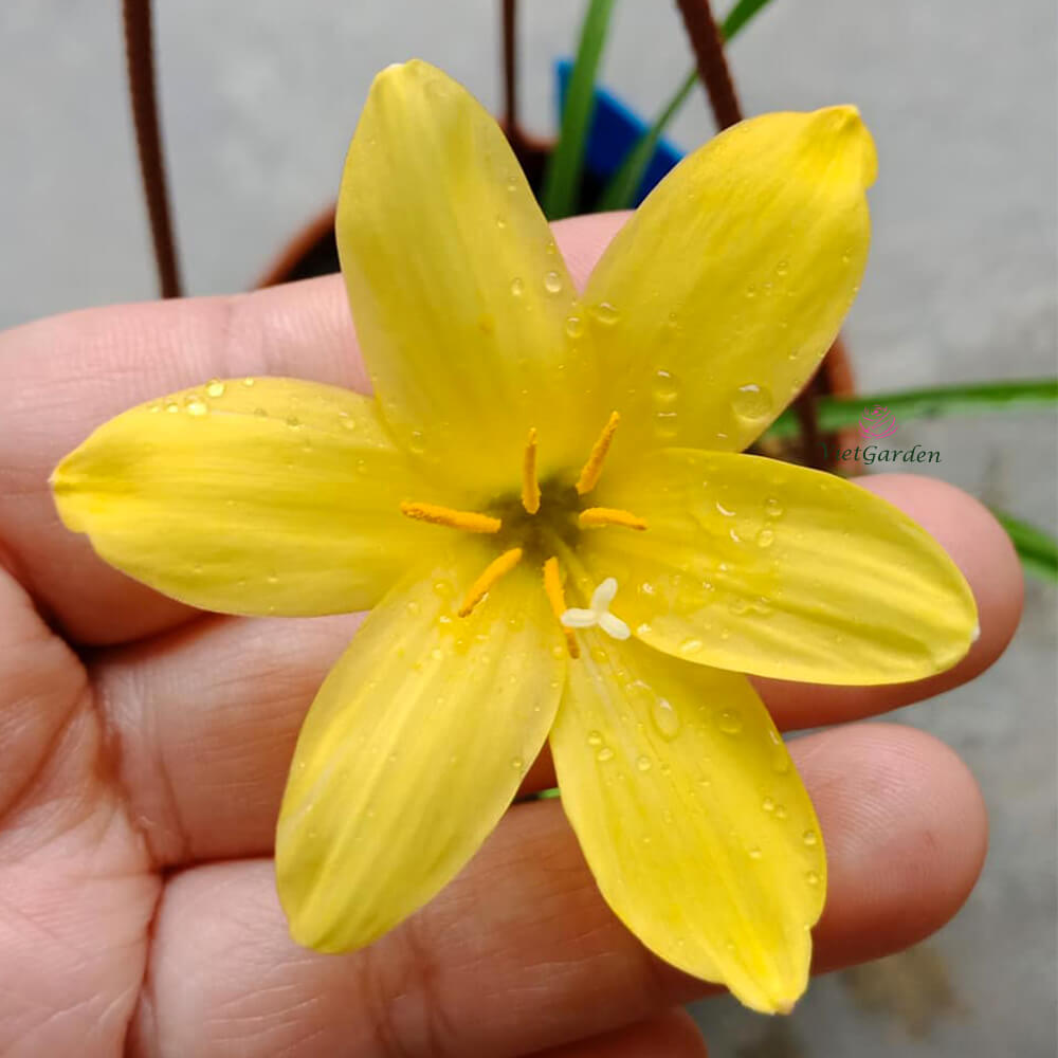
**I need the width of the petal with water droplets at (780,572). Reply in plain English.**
A gripper closing on the petal with water droplets at (780,572) needs an opening of about 0.016 m.

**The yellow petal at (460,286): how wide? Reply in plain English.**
The yellow petal at (460,286) measures 0.016 m across.

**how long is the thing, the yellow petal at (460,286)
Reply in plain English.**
The physical length of the yellow petal at (460,286) comes to roughly 0.034 m.

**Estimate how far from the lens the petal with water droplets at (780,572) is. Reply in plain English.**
As far as I can tell, the petal with water droplets at (780,572) is 0.131 m from the camera.

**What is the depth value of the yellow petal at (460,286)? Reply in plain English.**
From the viewpoint of this photo, the yellow petal at (460,286) is 0.129 m away.

